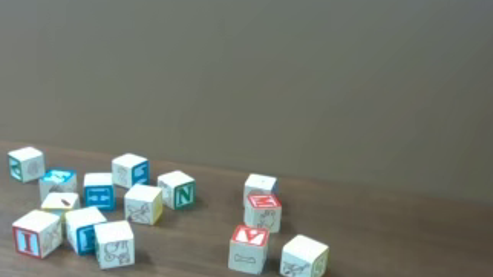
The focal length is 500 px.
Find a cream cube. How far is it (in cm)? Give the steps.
Location: (305, 253)
Opposite edges: (282, 251), (324, 268)
Span in pixels = sqrt((324 - 282)^2 + (268 - 251)^2) = 45 px
True span: about 4.1 cm
Depth = focal length * true span / span in pixels = 500 * 4.1 / 45 = 45.6 cm
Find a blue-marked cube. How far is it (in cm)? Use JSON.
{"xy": [98, 181], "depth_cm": 52.8}
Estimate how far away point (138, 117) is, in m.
0.645
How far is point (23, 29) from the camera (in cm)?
62.5
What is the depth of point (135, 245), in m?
0.475
